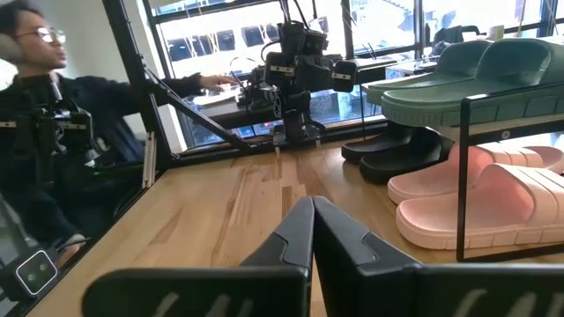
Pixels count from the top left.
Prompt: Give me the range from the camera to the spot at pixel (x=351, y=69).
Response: 60.7 centimetres

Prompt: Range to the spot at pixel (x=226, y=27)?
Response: 296.1 centimetres

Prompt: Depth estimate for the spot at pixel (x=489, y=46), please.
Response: 32.9 centimetres

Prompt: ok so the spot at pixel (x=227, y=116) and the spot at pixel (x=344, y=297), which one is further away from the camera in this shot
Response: the spot at pixel (x=227, y=116)

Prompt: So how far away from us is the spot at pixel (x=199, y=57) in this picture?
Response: 307.1 centimetres

